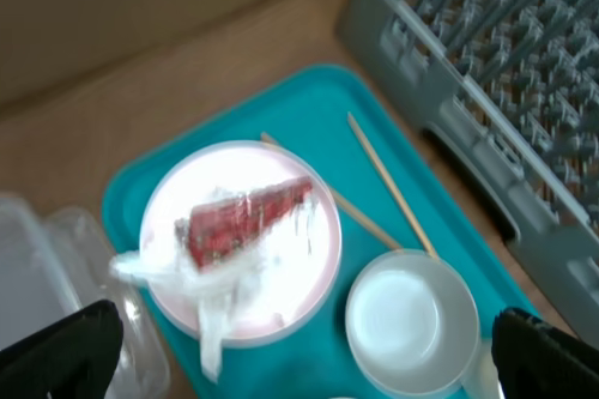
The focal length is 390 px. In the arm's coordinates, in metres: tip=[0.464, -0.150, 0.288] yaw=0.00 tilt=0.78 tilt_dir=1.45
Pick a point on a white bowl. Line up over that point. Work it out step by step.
White bowl: at (410, 313)
Spot straight below the gripper: (272, 316)
Offset right in the picture ≈ 0.134 m
Offset up in the picture ≈ 0.003 m
Picture right, in the arm's axes = (cos(yaw), sin(yaw)) = (cos(0.00), sin(0.00)) = (1.000, 0.000)
Picture up, in the arm's axes = (-sin(yaw), cos(yaw)) = (0.000, 1.000)
Move = offset right · picture right + offset up · picture up = 0.134 · (1.000, 0.000) + 0.003 · (0.000, 1.000) = (0.134, 0.003) m
New position = tip + move = (0.464, -0.150) + (0.134, 0.003) = (0.598, -0.147) m
Distance to move = √(0.134² + 0.003²) = 0.134 m
Lined up to begin with (within 0.02 m)? 0.134 ≥ 0.02, so no
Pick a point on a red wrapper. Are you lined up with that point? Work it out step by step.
Red wrapper: at (231, 221)
Spot straight below the gripper: (272, 316)
Offset right in the picture ≈ -0.040 m
Offset up in the picture ≈ 0.082 m
Picture right, in the arm's axes = (cos(yaw), sin(yaw)) = (cos(0.00), sin(0.00)) = (1.000, 0.000)
Picture up, in the arm's axes = (-sin(yaw), cos(yaw)) = (0.000, 1.000)
Move = offset right · picture right + offset up · picture up = -0.040 · (1.000, 0.000) + 0.082 · (0.000, 1.000) = (-0.040, 0.082) m
New position = tip + move = (0.464, -0.150) + (-0.040, 0.082) = (0.424, -0.068) m
Distance to move = √((-0.040)² + 0.082²) = 0.091 m
Lined up (within 0.02 m)? 0.091 ≥ 0.02, so no
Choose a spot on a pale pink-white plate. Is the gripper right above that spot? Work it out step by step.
Pale pink-white plate: at (234, 165)
Spot straight below the gripper: (272, 316)
Offset right in the picture ≈ -0.043 m
Offset up in the picture ≈ 0.143 m
Picture right, in the arm's axes = (cos(yaw), sin(yaw)) = (cos(0.00), sin(0.00)) = (1.000, 0.000)
Picture up, in the arm's axes = (-sin(yaw), cos(yaw)) = (0.000, 1.000)
Move = offset right · picture right + offset up · picture up = -0.043 · (1.000, 0.000) + 0.143 · (0.000, 1.000) = (-0.043, 0.143) m
New position = tip + move = (0.464, -0.150) + (-0.043, 0.143) = (0.421, -0.007) m
Distance to move = √((-0.043)² + 0.143²) = 0.149 m
Lined up (within 0.02 m)? 0.149 ≥ 0.02, so no
